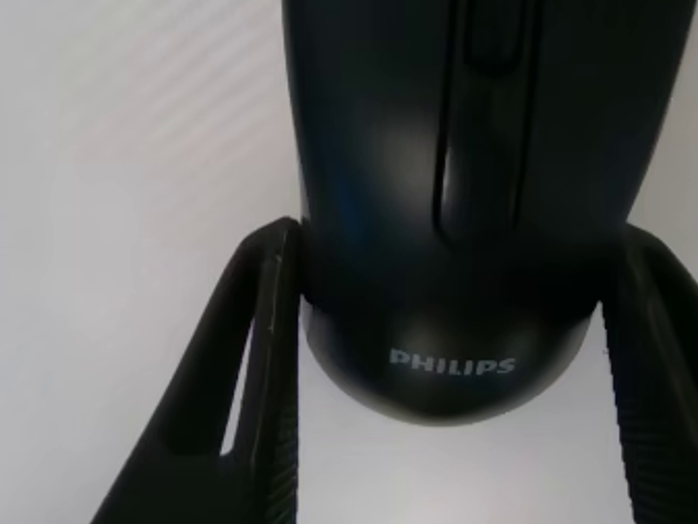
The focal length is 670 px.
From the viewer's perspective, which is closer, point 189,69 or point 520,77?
point 520,77

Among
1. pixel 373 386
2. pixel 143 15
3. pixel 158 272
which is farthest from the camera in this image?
pixel 158 272

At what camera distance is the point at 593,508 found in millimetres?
222

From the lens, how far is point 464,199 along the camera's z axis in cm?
9.4

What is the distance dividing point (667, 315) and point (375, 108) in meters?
0.053

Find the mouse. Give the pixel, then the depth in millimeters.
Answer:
[473,146], 90 millimeters

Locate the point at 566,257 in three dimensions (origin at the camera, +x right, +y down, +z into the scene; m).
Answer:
(0.033, -0.001, 0.100)

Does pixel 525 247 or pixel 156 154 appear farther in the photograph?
pixel 156 154

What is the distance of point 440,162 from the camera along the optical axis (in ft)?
0.302

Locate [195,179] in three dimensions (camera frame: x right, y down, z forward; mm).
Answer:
(-38, -21, 171)

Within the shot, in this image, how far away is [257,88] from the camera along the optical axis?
159 mm

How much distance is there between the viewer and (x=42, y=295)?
0.189m

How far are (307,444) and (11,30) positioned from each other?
0.139 metres

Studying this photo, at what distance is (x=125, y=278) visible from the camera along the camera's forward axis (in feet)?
0.609

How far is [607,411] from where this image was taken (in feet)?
0.661

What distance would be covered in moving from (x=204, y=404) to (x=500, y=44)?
0.061 m

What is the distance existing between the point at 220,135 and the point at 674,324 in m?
0.112

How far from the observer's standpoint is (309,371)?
19.8 cm
